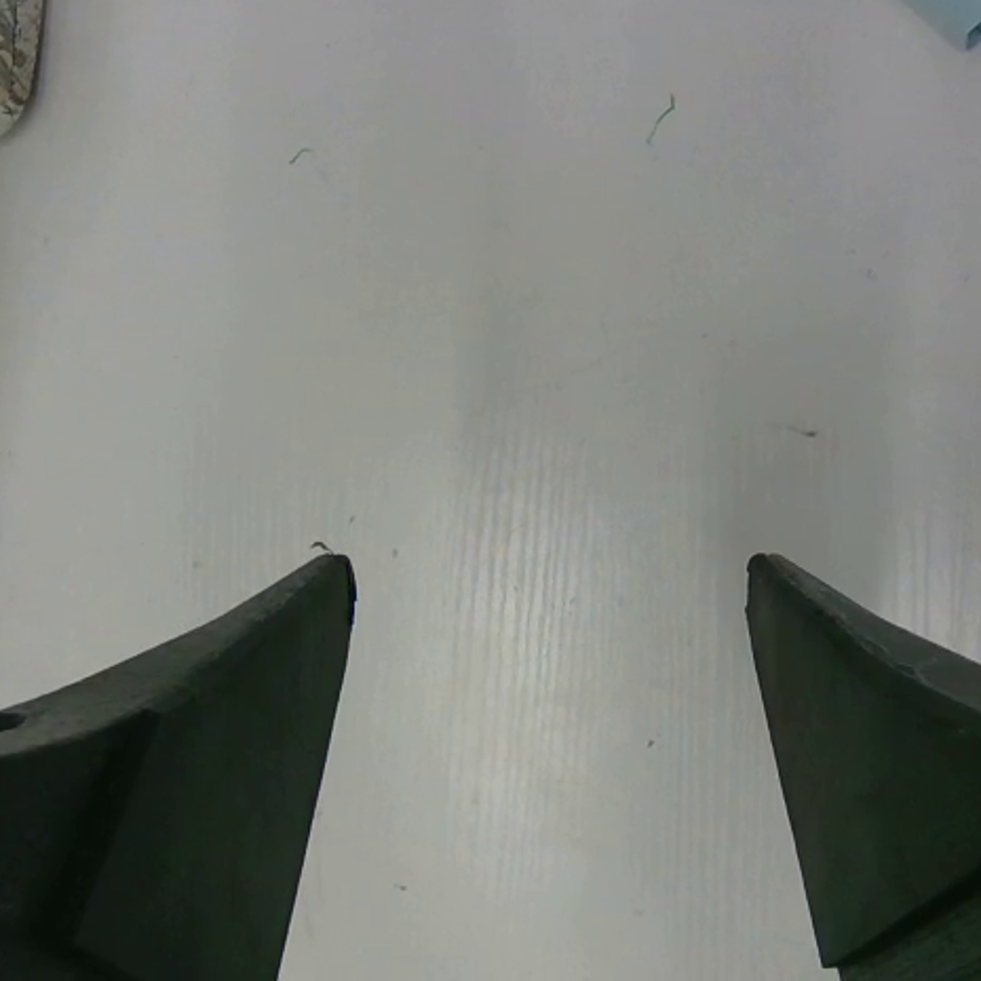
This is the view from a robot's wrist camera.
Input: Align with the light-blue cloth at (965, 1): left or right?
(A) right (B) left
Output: (A)
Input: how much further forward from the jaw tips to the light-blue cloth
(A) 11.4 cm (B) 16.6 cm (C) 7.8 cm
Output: (B)
